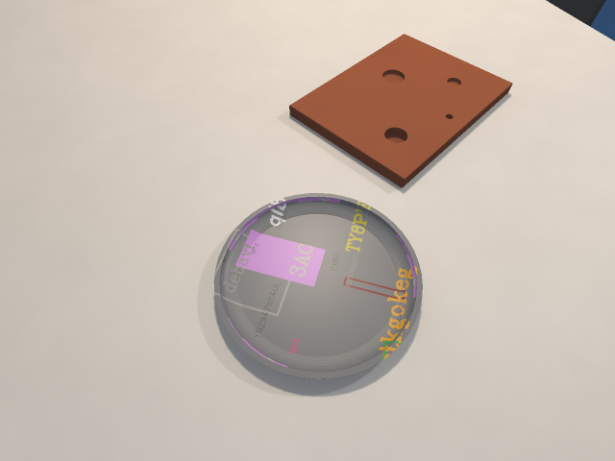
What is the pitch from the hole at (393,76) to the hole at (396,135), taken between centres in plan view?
90 mm

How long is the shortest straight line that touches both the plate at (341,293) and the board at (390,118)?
40 mm

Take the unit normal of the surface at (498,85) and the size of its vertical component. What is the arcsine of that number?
90 deg

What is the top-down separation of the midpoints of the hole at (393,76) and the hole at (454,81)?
61 mm

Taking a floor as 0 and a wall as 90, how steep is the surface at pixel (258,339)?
20 deg

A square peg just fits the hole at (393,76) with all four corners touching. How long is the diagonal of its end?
23 mm

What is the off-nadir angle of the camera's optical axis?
35 deg

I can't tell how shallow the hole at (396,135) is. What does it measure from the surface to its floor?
9 mm

